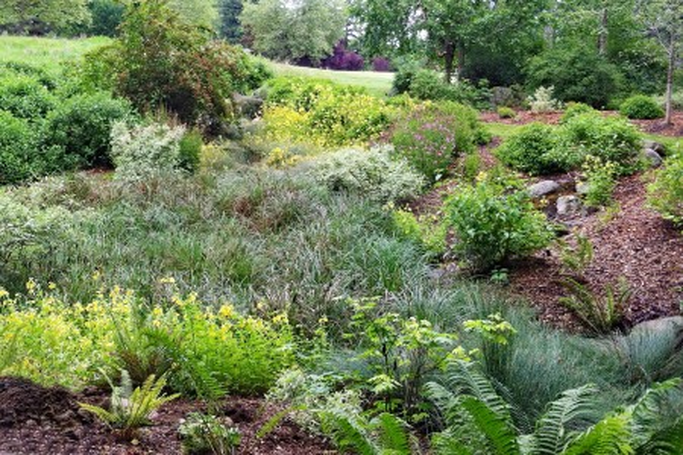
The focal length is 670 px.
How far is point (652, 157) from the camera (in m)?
10.633
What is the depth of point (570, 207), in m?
9.258
